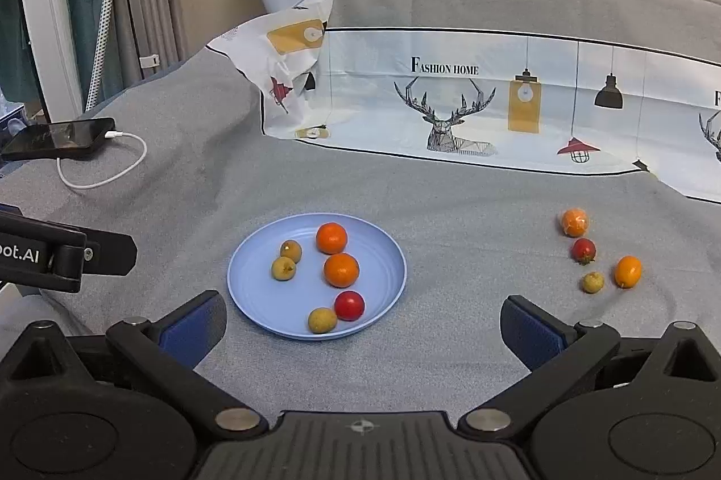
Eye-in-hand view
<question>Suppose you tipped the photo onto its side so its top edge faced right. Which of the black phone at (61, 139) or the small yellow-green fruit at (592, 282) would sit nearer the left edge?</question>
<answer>The small yellow-green fruit</answer>
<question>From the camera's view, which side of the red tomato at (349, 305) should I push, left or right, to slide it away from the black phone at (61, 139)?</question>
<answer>Left</answer>
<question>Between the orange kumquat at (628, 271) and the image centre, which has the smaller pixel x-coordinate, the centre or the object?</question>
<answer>The centre</answer>
